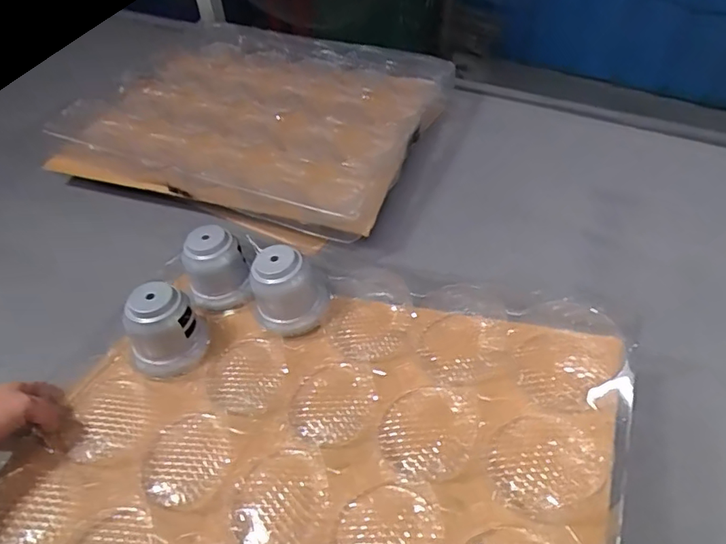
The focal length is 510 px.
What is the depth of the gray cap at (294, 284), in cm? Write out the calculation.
Endpoints: (285, 244), (285, 336)
True size ≈ 10.6 cm
Size in pixels = 336 - 244 = 92 px
Distance = focal length · true size / size in pixels = 510 · 10.6 / 92 = 58.8 cm
